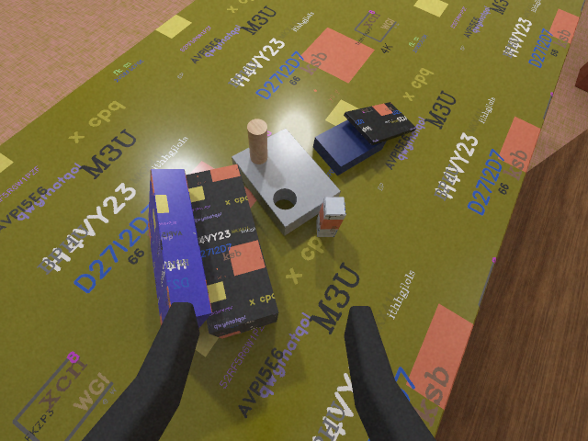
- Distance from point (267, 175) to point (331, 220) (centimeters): 8.3
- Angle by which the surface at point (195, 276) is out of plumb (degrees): 70
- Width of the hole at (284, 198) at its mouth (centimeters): 2.3
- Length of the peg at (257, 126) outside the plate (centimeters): 4.6
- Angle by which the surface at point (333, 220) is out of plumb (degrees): 0
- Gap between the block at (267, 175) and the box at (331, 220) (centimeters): 0.5
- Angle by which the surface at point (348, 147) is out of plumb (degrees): 90
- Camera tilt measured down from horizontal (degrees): 66
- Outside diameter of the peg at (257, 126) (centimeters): 1.8
